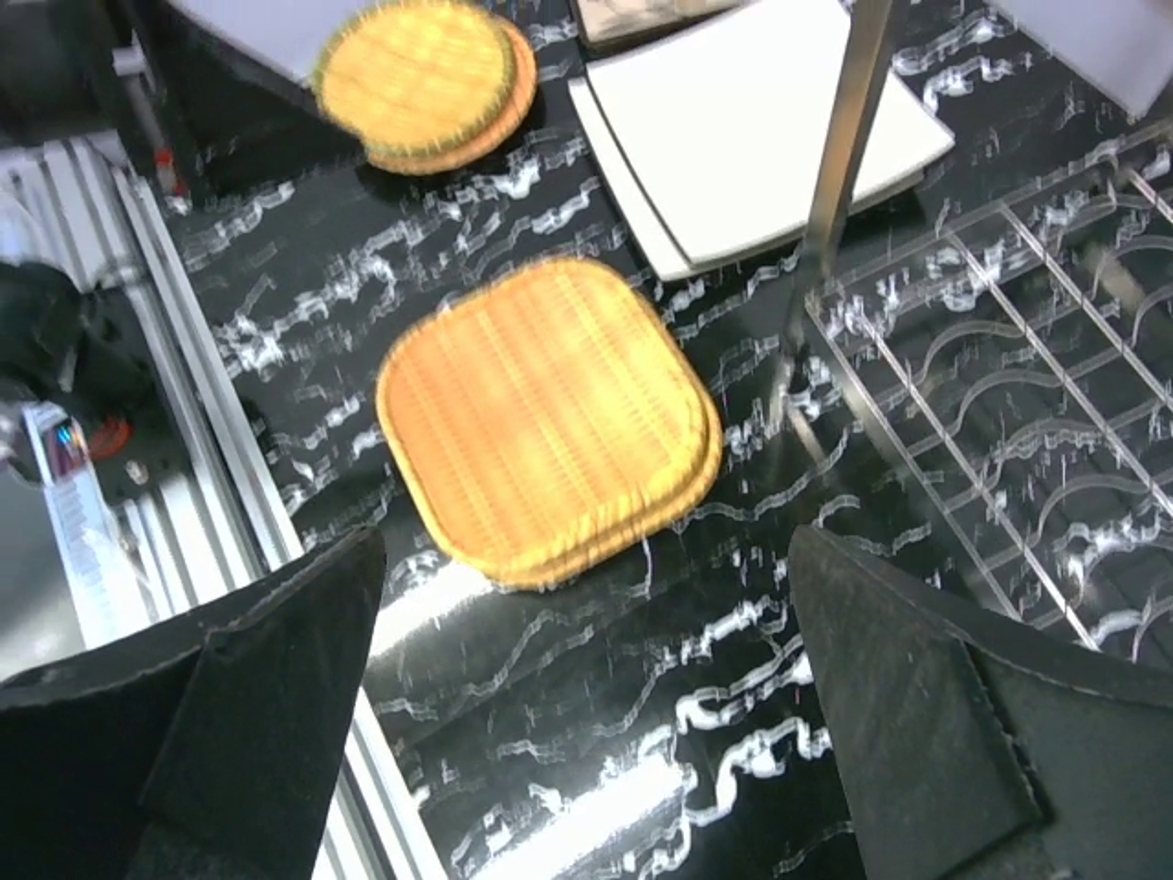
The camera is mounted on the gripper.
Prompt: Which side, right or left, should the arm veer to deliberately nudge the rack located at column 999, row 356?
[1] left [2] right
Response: 2

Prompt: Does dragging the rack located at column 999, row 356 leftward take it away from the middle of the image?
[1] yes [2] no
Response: 2

